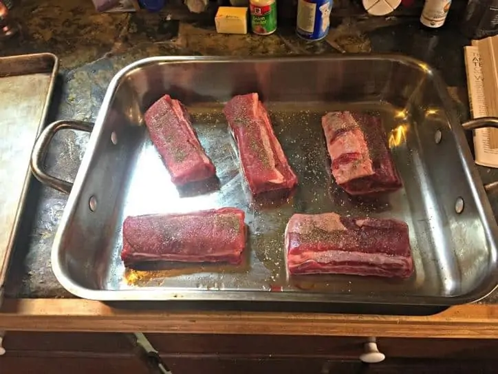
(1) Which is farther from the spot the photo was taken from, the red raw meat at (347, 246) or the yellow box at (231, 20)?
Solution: The yellow box
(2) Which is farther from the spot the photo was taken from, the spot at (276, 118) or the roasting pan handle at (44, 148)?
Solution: The spot at (276, 118)
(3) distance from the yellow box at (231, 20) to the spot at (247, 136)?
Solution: 164 mm
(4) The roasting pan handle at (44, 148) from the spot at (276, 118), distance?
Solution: 304 mm
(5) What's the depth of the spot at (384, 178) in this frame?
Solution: 880 mm
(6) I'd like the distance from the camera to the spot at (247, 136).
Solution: 914 mm
